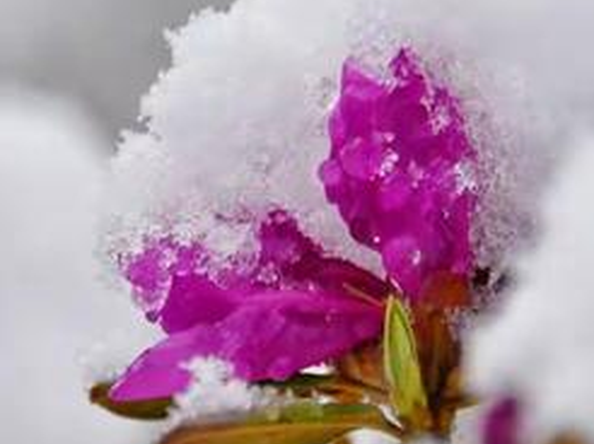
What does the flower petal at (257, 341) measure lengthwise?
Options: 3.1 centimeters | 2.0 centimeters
2.0 centimeters
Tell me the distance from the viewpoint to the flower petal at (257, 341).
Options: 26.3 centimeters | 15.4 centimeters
26.3 centimeters
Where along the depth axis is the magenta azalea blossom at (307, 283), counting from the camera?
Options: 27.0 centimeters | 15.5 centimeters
27.0 centimeters
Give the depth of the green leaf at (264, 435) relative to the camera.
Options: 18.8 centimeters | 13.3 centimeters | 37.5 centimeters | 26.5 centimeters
26.5 centimeters
